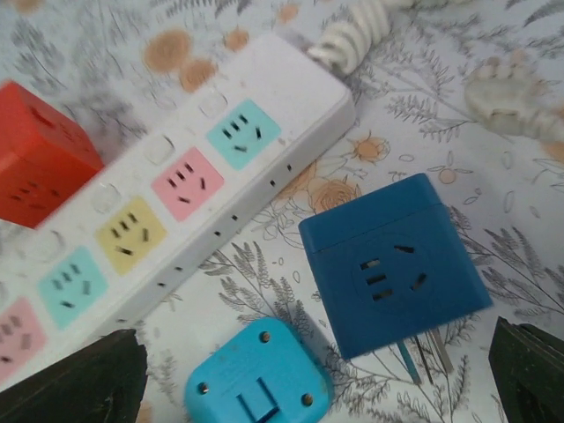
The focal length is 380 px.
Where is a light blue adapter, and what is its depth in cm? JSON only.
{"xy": [256, 379], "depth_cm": 18.3}
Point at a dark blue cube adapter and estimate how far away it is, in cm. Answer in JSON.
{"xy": [392, 264], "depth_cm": 14.5}
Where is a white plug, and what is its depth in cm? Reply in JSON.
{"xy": [507, 97], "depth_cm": 19.2}
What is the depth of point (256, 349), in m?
0.188
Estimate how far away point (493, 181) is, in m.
0.208
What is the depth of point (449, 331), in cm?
18.8
